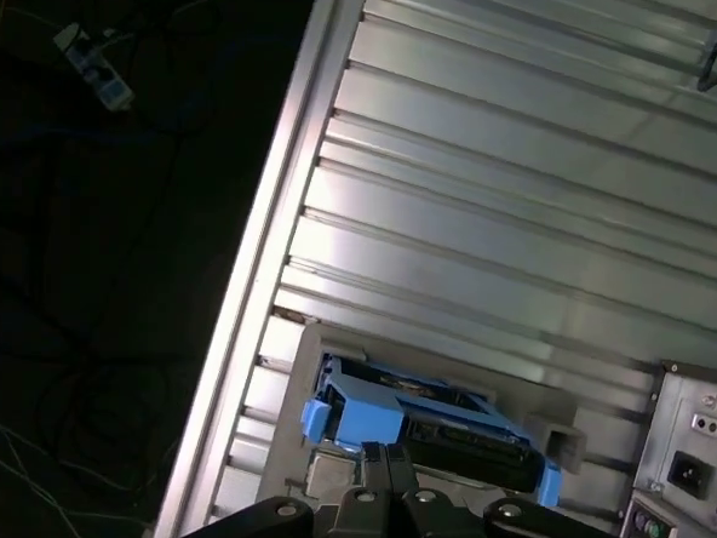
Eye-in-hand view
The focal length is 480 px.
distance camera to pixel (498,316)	37.4 centimeters
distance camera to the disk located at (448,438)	21.3 centimeters
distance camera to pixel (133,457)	116.8 centimeters
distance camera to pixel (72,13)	119.0 centimeters
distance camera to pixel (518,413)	36.6 centimeters
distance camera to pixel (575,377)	37.5 centimeters
